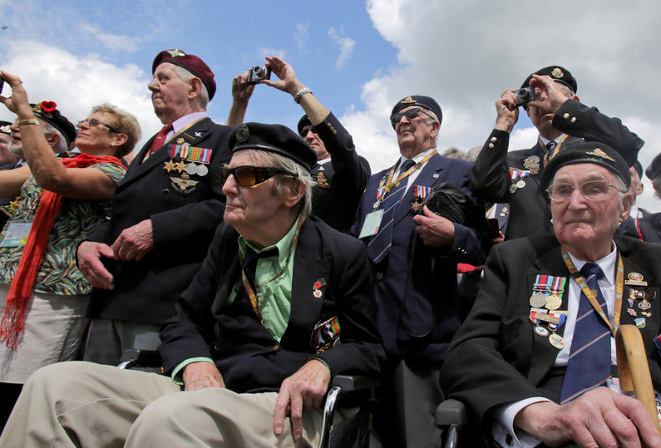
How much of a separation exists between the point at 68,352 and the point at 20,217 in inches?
45.0

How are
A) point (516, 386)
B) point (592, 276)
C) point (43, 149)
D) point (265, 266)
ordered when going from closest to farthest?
point (516, 386) < point (592, 276) < point (265, 266) < point (43, 149)

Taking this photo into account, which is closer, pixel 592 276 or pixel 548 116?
pixel 592 276

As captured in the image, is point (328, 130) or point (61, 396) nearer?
point (61, 396)

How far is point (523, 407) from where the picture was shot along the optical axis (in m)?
1.51

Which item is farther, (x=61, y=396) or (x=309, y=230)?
(x=309, y=230)

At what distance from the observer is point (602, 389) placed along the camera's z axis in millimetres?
1299

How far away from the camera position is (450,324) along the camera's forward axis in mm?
2745

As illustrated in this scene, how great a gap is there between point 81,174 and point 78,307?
932 millimetres

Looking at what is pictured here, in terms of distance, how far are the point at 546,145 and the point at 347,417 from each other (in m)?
2.64

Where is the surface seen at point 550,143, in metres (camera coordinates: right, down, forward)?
(1.72, -0.63, 3.47)

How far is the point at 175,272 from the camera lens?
3.02 metres

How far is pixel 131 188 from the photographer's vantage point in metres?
3.22

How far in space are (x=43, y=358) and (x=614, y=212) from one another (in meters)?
3.59

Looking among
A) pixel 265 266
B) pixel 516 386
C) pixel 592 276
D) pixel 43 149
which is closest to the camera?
pixel 516 386

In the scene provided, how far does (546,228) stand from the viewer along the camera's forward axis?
116 inches

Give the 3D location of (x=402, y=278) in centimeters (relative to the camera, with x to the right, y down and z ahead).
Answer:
(46, 34, 287)

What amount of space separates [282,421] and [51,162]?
2488 mm

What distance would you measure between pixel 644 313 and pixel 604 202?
0.50m

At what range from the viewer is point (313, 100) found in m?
3.37

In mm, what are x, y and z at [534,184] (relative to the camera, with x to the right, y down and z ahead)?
(1496, -287, 3266)

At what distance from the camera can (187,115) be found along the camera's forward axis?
12.1 feet

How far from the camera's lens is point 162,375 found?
222 cm
